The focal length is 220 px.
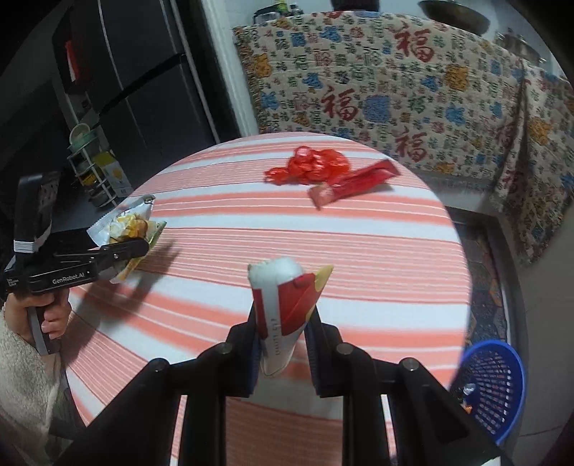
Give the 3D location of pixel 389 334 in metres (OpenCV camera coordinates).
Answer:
(0.097, 0.078, 0.174)

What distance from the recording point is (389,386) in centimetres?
6.3

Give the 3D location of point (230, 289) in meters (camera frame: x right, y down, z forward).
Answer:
(-0.057, 0.044, 0.234)

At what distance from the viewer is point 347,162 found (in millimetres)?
304

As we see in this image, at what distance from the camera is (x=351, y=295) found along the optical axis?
207 mm

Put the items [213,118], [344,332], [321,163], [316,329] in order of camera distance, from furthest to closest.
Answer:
[213,118], [321,163], [344,332], [316,329]

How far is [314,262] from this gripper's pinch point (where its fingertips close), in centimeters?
11.6

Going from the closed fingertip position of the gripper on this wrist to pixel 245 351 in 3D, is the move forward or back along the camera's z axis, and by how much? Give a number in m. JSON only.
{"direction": "back", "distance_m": 0.051}

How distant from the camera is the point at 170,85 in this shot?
59.7 centimetres

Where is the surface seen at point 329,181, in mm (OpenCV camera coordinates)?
(62, -89, 280)

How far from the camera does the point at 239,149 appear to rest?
18.48 inches

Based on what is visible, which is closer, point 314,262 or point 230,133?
point 314,262

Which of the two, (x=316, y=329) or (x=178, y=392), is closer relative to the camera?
(x=178, y=392)

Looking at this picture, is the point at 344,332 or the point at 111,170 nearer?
the point at 344,332

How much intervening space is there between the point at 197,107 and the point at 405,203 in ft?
2.606

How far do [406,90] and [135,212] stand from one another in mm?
732

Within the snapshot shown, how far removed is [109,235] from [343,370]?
219 mm

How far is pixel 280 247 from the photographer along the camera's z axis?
260mm

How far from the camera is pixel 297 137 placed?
45.9 centimetres

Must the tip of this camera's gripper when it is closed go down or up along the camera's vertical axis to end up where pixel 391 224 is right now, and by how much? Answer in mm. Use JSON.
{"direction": "up", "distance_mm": 67}

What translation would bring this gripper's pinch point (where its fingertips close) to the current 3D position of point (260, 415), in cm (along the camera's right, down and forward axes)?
(-1.9, 10.3, 1.6)

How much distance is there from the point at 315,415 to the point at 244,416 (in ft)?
0.194

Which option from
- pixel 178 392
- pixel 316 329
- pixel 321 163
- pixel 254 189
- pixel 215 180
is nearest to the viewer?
pixel 178 392

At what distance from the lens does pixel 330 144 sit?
41.4 centimetres

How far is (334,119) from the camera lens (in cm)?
63.3

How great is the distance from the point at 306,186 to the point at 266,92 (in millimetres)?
547

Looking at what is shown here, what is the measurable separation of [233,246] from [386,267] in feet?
0.596
